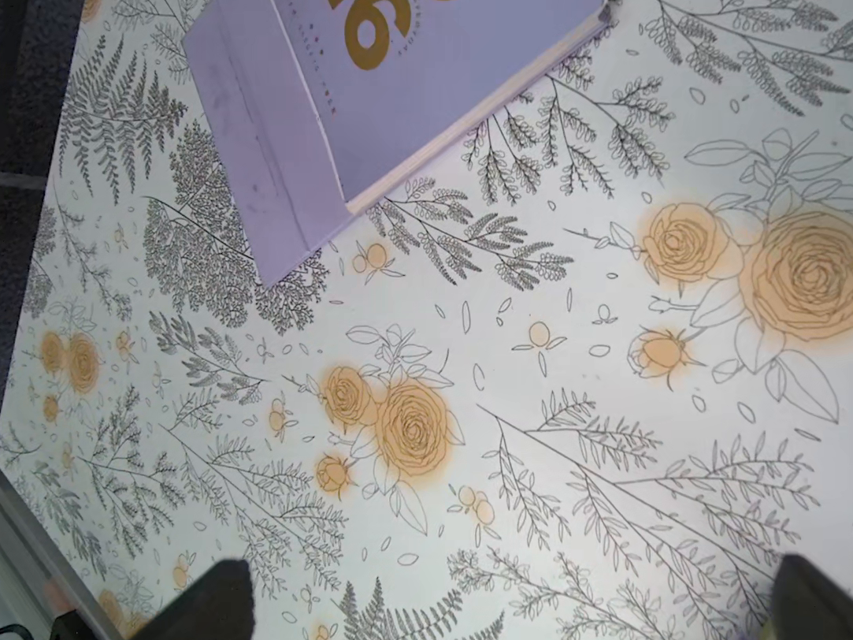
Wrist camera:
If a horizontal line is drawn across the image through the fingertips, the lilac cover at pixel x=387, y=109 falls above it.
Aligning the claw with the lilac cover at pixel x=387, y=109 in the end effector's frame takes 6 cm left and 5 cm up.
